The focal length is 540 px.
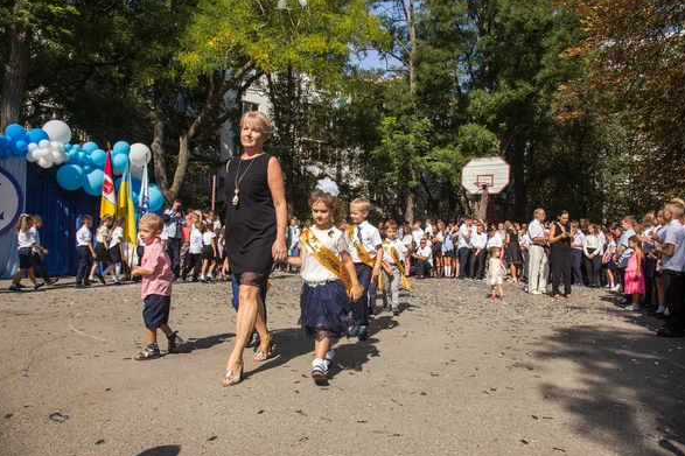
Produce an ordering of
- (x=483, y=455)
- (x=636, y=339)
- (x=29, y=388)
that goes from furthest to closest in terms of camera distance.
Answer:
(x=636, y=339) > (x=29, y=388) > (x=483, y=455)

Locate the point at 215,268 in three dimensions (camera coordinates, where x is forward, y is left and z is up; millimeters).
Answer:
(15596, 3672, -1180)

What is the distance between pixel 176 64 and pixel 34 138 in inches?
268

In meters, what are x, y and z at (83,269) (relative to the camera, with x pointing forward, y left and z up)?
(12.80, 6.14, -1.00)

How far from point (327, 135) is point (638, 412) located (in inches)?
1126

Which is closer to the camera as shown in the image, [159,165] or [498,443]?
[498,443]

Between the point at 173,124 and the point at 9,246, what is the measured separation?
63.4ft

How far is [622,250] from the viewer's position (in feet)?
39.4

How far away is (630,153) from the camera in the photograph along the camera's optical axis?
47.7 feet

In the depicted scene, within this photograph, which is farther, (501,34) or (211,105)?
(501,34)

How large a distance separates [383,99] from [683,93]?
19.6 m

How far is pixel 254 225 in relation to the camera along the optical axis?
4.73 meters

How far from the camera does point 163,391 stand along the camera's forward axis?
169 inches

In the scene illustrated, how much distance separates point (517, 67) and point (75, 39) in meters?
20.3

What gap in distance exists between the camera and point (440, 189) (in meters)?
36.4

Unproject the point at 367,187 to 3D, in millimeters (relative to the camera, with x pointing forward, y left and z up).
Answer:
(33848, -1537, 2558)

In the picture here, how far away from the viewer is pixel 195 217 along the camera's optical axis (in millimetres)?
15262

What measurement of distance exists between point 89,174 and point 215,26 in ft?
21.9

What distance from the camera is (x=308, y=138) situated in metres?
31.5

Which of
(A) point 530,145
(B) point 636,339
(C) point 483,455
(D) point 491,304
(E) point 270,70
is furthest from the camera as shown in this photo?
(A) point 530,145

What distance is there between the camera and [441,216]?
37.2 m

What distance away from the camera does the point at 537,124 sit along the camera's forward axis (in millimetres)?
28220
